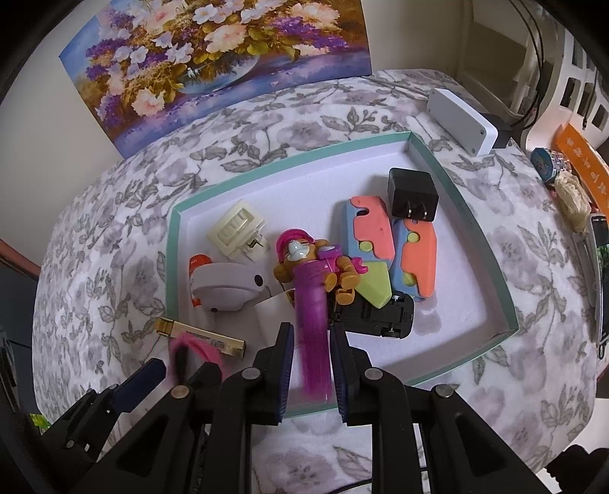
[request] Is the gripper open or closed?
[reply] It is open.
[request] From the camera's viewpoint, is the spot at (323,266) closer in than the spot at (187,224)? Format: JSON
[reply] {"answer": true}
[request] From the camera's viewpoint, is the spot at (376,164) closer in than the spot at (433,167)? Format: JSON
[reply] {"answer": false}
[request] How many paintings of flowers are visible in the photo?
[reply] There is one painting of flowers.
[request] Estimate the camera's range to the spot seen at (313,334). Use cm. Format: JSON
[reply] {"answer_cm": 12.6}
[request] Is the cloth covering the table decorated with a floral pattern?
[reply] Yes, it is.
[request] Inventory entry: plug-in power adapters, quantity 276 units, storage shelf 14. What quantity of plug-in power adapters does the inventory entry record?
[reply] The entry records a quantity of 276 units.
